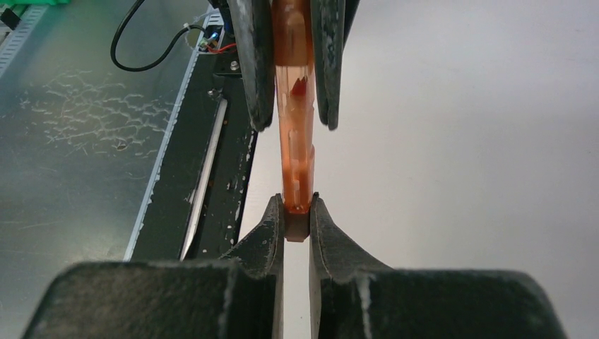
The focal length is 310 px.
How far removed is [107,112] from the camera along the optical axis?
1.493ft

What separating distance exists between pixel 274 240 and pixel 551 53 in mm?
529

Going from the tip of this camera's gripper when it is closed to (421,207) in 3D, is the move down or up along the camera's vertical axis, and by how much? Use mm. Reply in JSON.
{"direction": "down", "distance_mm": 27}

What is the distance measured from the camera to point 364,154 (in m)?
0.388

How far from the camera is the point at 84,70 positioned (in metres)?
0.501

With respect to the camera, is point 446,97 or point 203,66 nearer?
point 446,97

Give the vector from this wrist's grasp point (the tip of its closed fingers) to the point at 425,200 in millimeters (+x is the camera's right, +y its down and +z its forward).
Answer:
(145, 19, 204)

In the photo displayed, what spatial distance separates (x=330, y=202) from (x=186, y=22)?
1.360ft

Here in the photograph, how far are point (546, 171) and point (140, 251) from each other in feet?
1.594

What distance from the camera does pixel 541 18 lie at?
1.503 ft

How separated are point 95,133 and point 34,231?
149mm

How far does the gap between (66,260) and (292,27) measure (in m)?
0.421

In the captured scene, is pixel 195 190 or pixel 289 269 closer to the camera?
pixel 289 269

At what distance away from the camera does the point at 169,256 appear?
1.146ft

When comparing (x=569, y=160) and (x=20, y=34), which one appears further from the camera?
(x=20, y=34)

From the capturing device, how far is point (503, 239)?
0.326m

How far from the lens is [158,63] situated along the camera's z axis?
0.490 metres

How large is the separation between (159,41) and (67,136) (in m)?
0.210

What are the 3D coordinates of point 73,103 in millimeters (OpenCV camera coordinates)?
(-358, -103, 471)

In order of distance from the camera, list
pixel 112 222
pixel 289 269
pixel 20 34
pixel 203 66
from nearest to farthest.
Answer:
pixel 289 269, pixel 112 222, pixel 203 66, pixel 20 34

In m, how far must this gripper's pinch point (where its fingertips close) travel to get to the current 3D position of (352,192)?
0.227

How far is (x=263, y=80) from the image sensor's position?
0.081 metres

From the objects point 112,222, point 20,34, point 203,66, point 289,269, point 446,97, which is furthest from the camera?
point 20,34

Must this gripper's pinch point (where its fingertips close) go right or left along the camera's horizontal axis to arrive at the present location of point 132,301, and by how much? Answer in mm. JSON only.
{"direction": "left", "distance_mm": 16}

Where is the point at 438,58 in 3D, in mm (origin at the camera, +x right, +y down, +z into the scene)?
(200, -162, 443)

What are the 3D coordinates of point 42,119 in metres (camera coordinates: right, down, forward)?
(-0.401, -0.078, 0.464)

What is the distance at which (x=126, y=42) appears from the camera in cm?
52.0
